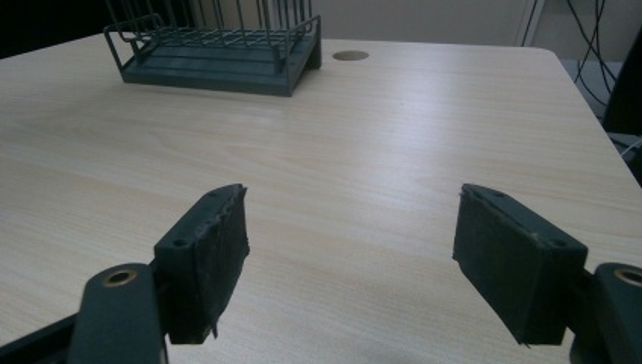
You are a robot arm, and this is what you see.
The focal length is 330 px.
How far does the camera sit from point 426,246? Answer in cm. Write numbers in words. Eighteen centimetres
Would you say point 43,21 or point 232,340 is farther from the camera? Point 43,21
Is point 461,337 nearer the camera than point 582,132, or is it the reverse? Point 461,337
